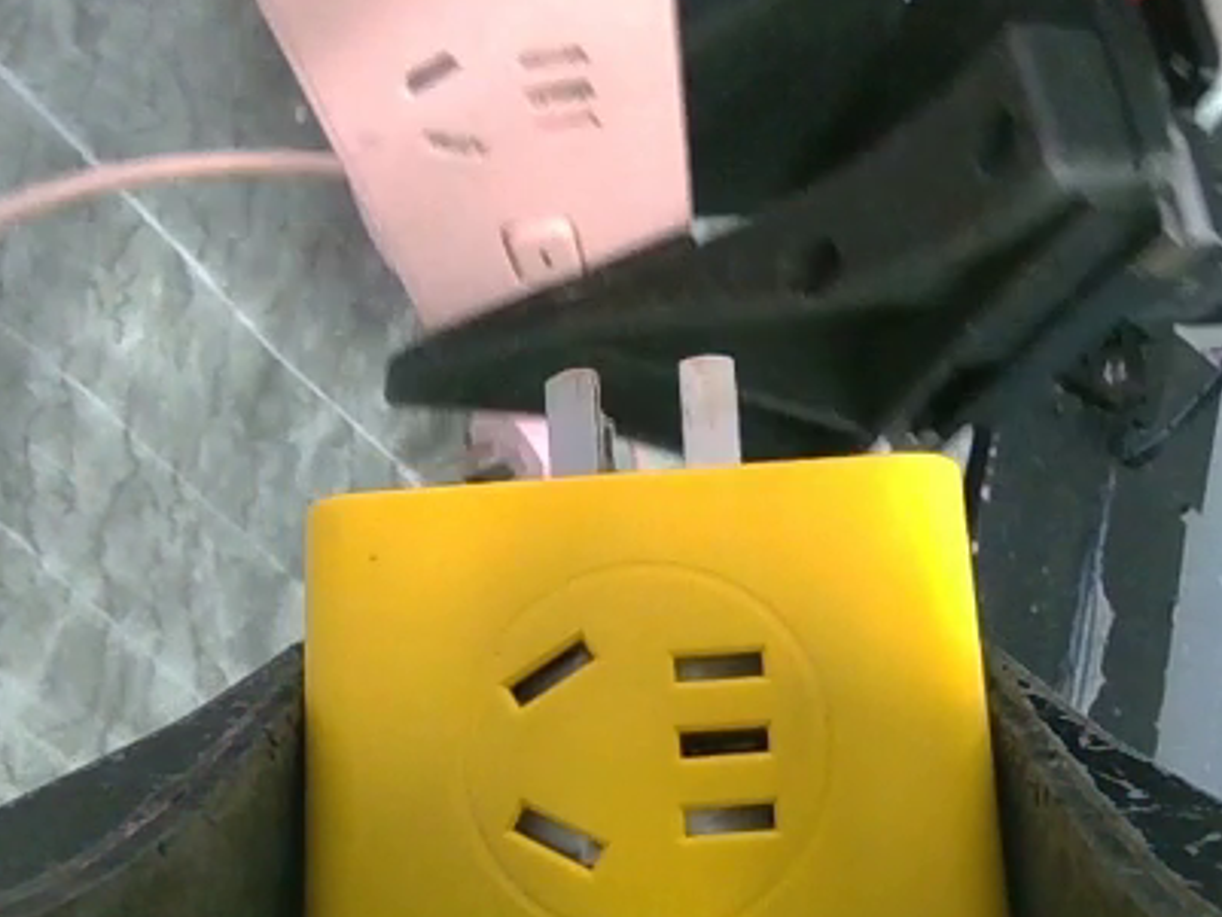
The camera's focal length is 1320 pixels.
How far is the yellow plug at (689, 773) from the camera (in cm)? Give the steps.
Actual span ~ 5.7 cm
Opposite edges: (305, 804), (986, 750)
Span in the image = sqrt((986 - 305)**2 + (804 - 750)**2) = 683 px
Distance = focal length * actual span / span in the image = 1320 * 5.7 / 683 = 11.0 cm
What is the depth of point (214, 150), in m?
0.321
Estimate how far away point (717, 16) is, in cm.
19.7
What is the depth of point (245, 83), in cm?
32.7
